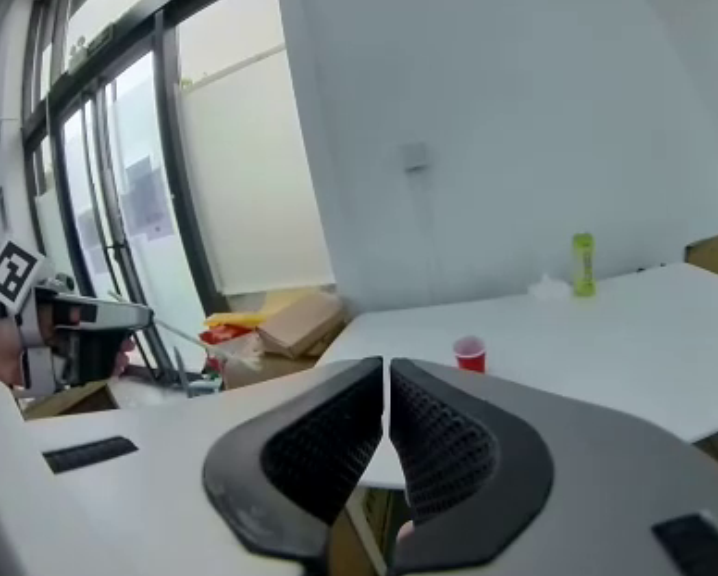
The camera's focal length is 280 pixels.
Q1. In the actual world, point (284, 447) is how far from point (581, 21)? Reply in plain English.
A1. Between point (284, 447) and point (581, 21), the distance is 126.6 cm.

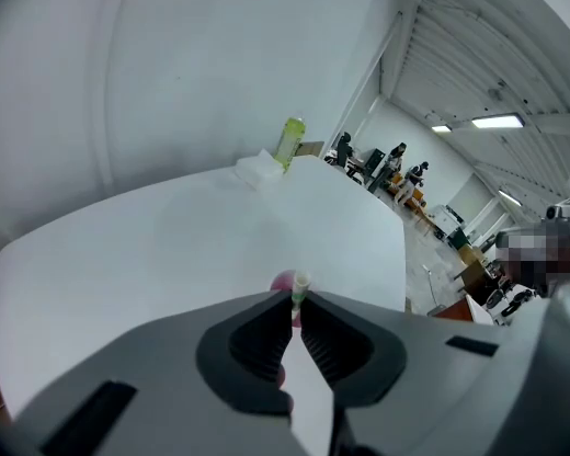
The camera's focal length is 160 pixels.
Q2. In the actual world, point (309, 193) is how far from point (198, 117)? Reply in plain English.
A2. Between point (309, 193) and point (198, 117), the distance is 39.9 cm.

